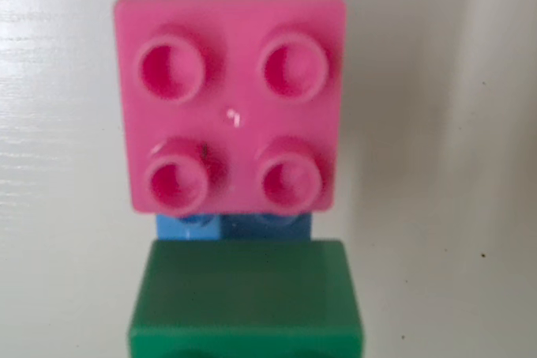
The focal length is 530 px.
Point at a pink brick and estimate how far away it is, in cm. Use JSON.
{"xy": [228, 44], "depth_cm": 7.2}
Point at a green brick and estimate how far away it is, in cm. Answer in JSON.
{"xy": [244, 324], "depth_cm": 7.2}
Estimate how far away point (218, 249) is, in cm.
8.5
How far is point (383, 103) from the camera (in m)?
0.18
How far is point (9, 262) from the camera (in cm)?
20.3
